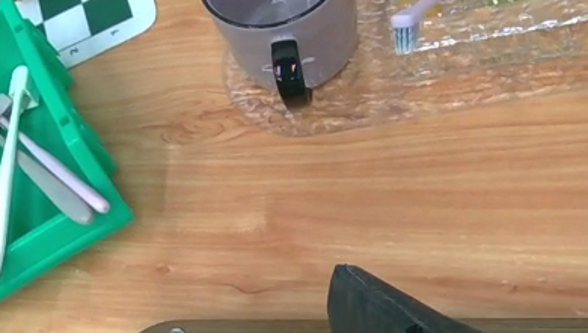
- does point [356, 297] exceed 9 in in distance from the camera
True or false?
- False.
- Depth estimate for point [448, 217], please. Use a full sentence.
- In this image, the depth of point [448, 217] is roughly 15.8 in.
- What's the camera depth reading for point [493, 244]? Use a full sentence.
- The range from the camera to point [493, 244] is 15.5 in.
